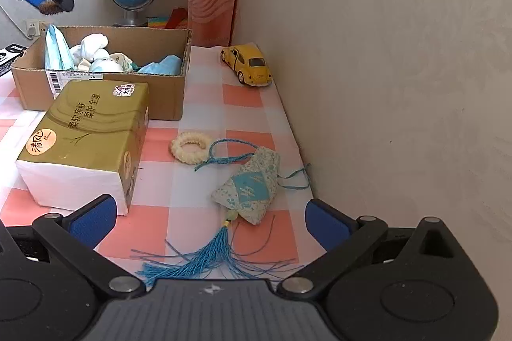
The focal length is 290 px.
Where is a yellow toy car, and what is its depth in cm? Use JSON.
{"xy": [245, 59], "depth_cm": 43.8}
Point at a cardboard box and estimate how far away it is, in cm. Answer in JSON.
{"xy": [144, 45], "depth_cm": 42.5}
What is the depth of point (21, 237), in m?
0.072
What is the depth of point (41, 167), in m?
0.206
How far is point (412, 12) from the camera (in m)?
0.149
